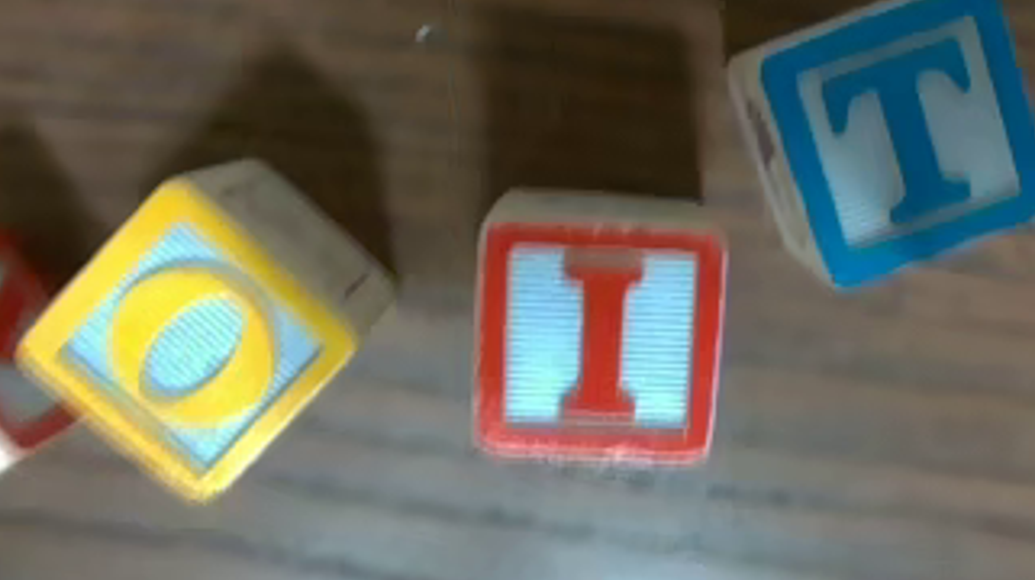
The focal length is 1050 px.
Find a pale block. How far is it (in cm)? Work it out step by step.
Pixel: (198, 333)
Endpoints: (109, 436), (311, 206)
Apparent size = √((311 − 109)² + (436 − 206)²) = 306 px
True size ≈ 3.9 cm
Depth = focal length × true size ÷ apparent size = 1050 × 3.9 ÷ 306 = 13.4 cm
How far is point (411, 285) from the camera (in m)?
0.156
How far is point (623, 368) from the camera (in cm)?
12.9
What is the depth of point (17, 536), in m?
0.159
